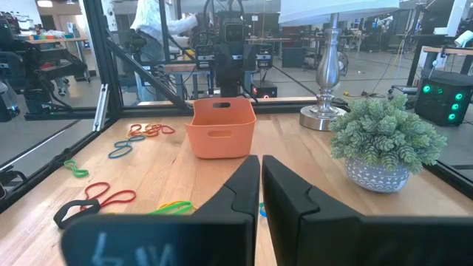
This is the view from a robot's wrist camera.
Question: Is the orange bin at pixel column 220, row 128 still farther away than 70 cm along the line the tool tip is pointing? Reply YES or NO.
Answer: NO

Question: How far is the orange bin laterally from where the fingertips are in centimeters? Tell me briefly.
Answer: Just about 4.1 cm left.

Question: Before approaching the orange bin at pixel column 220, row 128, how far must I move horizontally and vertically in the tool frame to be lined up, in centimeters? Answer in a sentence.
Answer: Move the gripper 4.1 cm left and 9.6 cm down.

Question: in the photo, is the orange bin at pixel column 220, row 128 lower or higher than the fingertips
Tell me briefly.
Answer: In the photo, the orange bin at pixel column 220, row 128 appears higher than the fingertips.

